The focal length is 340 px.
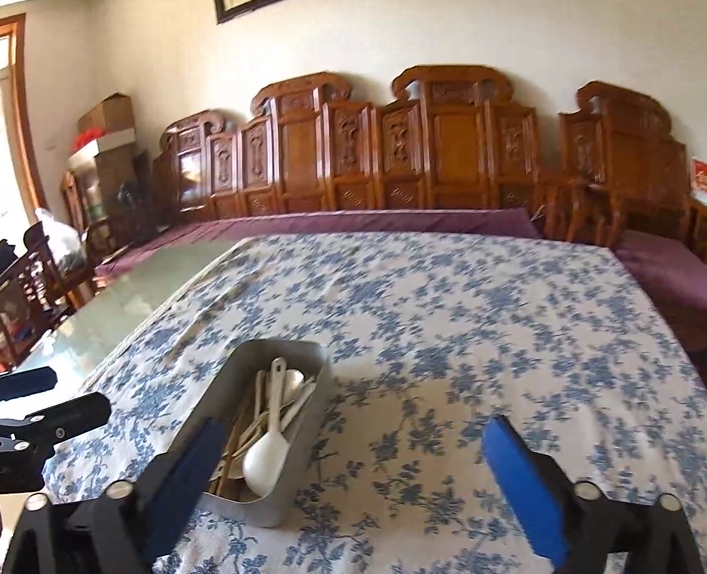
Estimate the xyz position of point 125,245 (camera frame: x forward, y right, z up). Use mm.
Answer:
(1624, -1312, 283)

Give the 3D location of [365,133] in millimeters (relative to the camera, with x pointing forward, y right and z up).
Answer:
(1393, 54, 683)

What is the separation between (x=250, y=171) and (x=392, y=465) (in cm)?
163.2

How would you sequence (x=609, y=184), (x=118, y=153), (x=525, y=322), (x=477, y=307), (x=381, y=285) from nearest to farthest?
1. (x=525, y=322)
2. (x=477, y=307)
3. (x=381, y=285)
4. (x=609, y=184)
5. (x=118, y=153)

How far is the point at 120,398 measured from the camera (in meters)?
0.403

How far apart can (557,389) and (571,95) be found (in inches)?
55.42

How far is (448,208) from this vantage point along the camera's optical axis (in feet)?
4.490

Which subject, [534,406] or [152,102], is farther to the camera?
[152,102]

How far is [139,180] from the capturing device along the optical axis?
71.26 inches

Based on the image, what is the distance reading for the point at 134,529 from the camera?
54mm

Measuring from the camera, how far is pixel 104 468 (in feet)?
0.946

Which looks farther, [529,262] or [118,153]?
[118,153]

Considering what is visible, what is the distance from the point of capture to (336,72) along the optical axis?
1.355m

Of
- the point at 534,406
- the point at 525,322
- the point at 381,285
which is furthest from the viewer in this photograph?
the point at 381,285

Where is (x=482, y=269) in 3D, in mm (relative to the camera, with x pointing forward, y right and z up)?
(619, 247, 38)

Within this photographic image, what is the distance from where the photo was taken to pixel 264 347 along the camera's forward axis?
0.406m

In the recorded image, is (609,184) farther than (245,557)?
Yes

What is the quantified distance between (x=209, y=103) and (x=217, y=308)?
1567 millimetres

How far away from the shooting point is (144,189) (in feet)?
5.804

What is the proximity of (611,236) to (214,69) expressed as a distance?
1967 millimetres

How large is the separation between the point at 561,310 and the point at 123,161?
7.584ft

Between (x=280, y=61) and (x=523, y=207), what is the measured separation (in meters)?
1.330

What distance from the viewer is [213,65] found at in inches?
57.68
